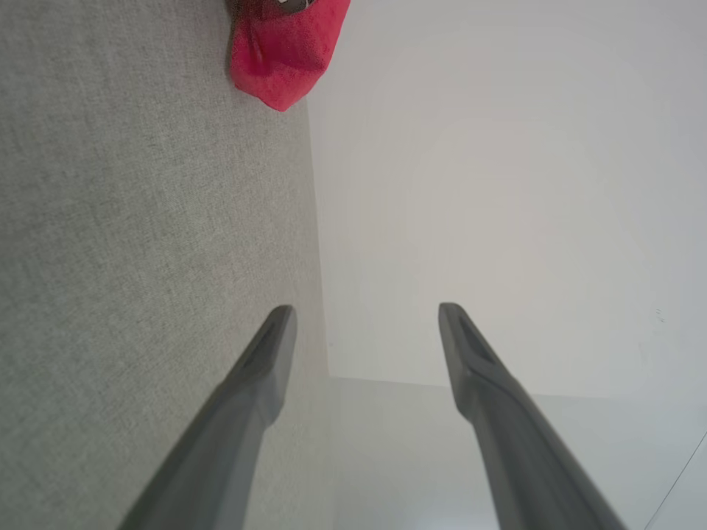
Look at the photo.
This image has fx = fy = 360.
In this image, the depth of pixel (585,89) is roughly 439 millimetres.
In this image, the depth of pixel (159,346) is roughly 165 millimetres.
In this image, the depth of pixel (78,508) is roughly 134 millimetres.
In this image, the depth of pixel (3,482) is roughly 109 millimetres.
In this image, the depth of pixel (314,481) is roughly 440 millimetres.
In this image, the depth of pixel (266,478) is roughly 287 millimetres.
